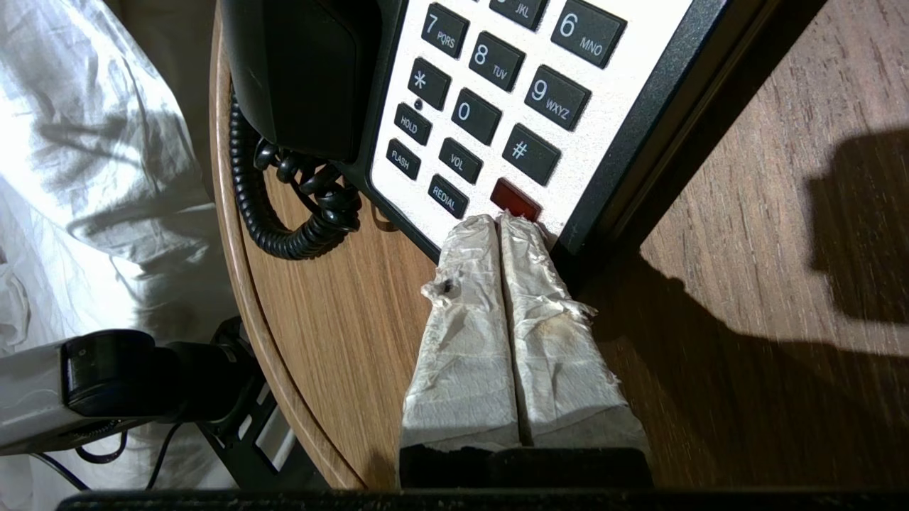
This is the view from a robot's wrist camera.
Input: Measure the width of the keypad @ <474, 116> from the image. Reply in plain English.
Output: I'd estimate 0.4 inches.
